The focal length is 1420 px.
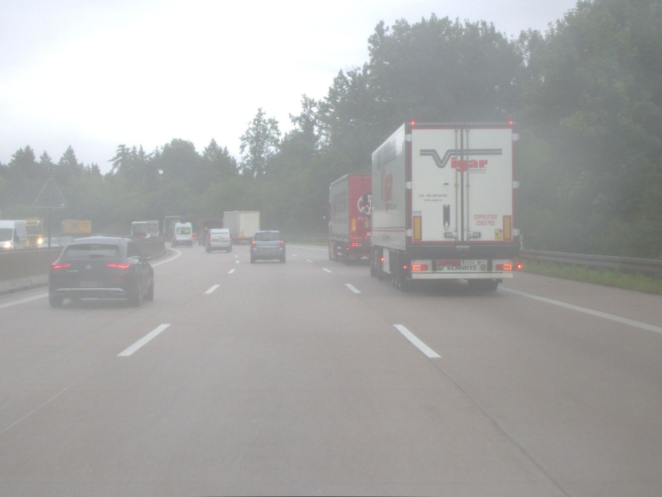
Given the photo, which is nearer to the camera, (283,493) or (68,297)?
(283,493)

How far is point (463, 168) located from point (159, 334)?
12843 millimetres

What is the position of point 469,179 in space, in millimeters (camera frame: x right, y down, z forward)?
(3084, -1533, 31587)

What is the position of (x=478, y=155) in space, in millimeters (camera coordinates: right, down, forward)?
(3288, -2048, 31628)

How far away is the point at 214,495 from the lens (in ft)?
27.1

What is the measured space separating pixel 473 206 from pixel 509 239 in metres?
1.10

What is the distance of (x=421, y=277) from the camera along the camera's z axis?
31.7m

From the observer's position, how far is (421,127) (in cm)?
3149

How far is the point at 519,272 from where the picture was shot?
31.7 meters

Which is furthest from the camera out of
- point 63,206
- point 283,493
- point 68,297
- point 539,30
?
point 63,206

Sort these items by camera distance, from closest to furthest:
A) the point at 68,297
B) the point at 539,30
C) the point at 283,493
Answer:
the point at 283,493 < the point at 68,297 < the point at 539,30

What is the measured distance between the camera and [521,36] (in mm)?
31355

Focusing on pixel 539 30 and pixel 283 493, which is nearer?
pixel 283 493

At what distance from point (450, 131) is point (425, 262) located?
9.63 ft

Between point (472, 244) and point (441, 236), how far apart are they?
2.44 ft

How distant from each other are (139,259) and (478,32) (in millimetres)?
9813

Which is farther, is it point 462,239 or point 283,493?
point 462,239

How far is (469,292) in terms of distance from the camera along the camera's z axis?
31.7 meters

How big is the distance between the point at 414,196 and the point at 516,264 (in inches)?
107

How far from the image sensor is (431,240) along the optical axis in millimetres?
31578

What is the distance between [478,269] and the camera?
3171 cm

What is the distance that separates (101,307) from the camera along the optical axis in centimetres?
2623

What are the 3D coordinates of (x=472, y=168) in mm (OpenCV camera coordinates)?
(3152, -1764, 31595)
